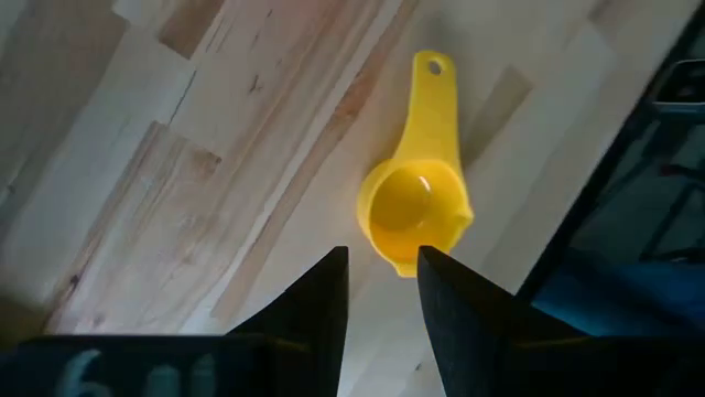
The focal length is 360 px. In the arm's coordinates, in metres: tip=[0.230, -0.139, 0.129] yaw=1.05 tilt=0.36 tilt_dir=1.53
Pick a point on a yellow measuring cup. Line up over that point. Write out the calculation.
Yellow measuring cup: at (414, 213)
Going straight down, the gripper lands at: (304, 192)
Gap right in the picture ≈ 0.082 m
Gap up in the picture ≈ -0.020 m
Picture right, in the arm's axes = (cos(yaw), sin(yaw)) = (cos(1.05), sin(1.05)) = (0.498, 0.867)
Picture up, in the arm's axes = (-sin(yaw), cos(yaw)) = (-0.867, 0.498)
Move = gap right × picture right + gap up × picture up = 0.082 × (0.498, 0.867) + (-0.020) × (-0.867, 0.498) = (0.058, 0.061) m
Goal = tip + move = (0.230, -0.139) + (0.058, 0.061) = (0.288, -0.078) m
Length of the move = √(0.058² + 0.061²) = 0.084 m
Lined up to begin with (within 0.02 m)? 0.084 ≥ 0.02, so no
